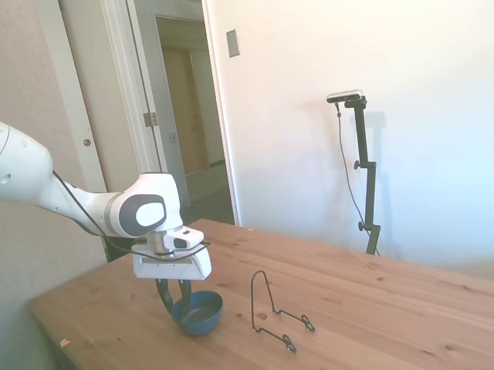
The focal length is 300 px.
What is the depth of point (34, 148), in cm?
44.7
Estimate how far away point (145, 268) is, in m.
0.732
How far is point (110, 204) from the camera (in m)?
0.602
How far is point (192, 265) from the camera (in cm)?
68.7
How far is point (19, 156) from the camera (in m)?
0.424
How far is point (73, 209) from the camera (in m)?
0.610
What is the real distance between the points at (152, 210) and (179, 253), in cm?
12.7
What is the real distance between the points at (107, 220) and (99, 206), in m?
0.042
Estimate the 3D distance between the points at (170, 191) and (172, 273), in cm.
19.4
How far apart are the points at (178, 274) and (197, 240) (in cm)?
9.6
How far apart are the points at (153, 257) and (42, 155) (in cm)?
35.4
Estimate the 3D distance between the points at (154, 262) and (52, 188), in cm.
27.6
